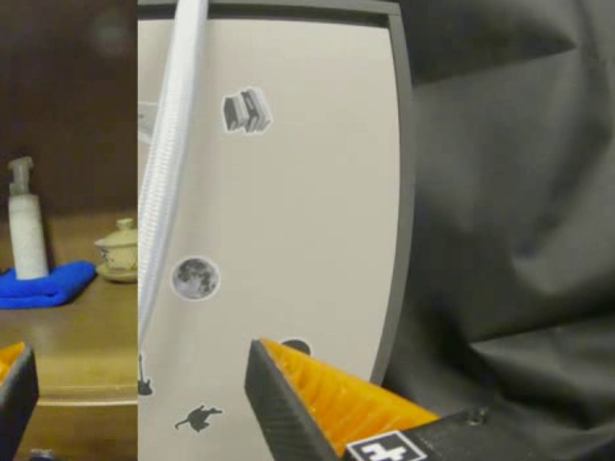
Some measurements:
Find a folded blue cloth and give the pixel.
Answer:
25,286
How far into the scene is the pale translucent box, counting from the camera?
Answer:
No pale translucent box in view, so I can't say.
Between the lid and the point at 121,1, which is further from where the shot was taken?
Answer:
The lid, by depth.
